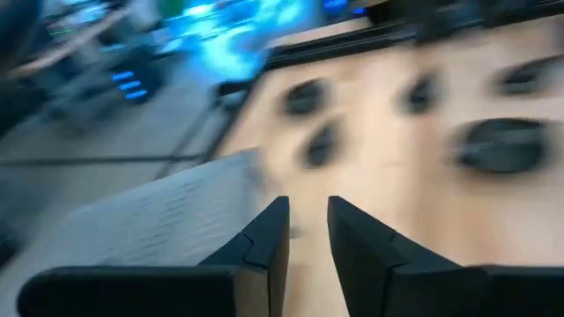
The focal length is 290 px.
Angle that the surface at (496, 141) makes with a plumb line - 80°
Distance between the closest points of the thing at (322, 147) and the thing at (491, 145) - 160 mm
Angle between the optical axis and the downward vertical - 50°
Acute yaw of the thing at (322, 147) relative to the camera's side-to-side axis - 55°
